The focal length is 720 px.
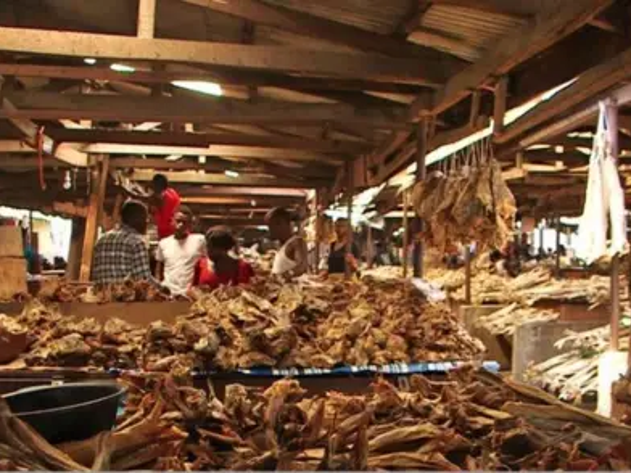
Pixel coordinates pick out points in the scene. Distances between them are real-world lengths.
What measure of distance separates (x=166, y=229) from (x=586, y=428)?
22.0 feet

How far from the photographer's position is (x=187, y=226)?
26.1 ft

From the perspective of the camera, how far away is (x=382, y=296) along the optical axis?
5827 mm

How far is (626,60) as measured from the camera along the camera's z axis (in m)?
3.25

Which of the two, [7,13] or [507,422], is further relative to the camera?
[7,13]

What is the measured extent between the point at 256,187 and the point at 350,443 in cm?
1070

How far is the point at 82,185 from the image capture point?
1185cm

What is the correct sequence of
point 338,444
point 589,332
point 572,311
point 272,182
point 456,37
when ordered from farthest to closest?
1. point 272,182
2. point 572,311
3. point 589,332
4. point 456,37
5. point 338,444

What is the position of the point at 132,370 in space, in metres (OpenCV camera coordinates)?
(-1.08, 0.80, 4.30)

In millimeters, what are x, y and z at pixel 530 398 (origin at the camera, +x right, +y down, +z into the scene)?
(687, 517, 2291)

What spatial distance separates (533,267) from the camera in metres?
14.5

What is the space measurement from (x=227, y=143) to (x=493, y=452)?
19.9 feet

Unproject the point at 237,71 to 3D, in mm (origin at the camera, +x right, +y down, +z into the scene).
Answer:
(-642, -1358, 5938)

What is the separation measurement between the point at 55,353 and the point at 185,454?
2.65 m

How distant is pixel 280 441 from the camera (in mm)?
2010

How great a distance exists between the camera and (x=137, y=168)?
10.2 metres

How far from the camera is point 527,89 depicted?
15.6 feet

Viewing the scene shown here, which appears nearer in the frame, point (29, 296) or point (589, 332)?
point (29, 296)

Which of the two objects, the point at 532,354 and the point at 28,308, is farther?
the point at 532,354

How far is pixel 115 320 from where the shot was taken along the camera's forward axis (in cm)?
492

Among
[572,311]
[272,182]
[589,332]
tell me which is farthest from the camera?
[272,182]

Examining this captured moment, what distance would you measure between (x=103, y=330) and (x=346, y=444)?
3.17 meters

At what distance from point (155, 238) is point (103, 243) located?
5.53 m
